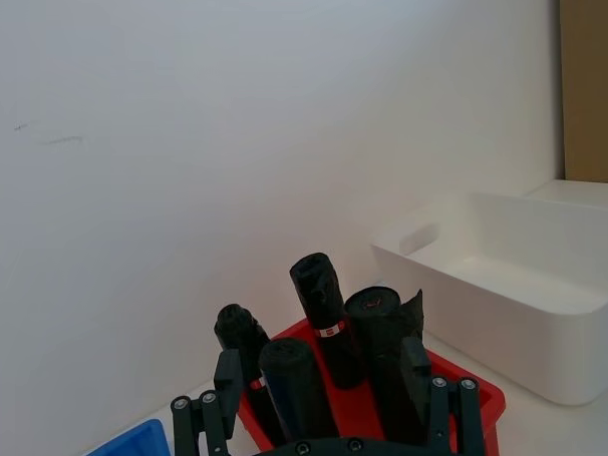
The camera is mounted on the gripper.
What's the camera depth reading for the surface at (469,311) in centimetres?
about 40.3cm
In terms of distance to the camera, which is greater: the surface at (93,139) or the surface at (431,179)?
the surface at (431,179)
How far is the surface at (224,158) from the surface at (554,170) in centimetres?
about 73.1cm
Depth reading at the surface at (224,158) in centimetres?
about 49.9cm
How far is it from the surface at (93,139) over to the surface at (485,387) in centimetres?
about 45.2cm
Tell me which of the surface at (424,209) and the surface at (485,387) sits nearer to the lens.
the surface at (485,387)
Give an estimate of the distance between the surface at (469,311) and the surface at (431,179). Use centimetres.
about 32.7cm
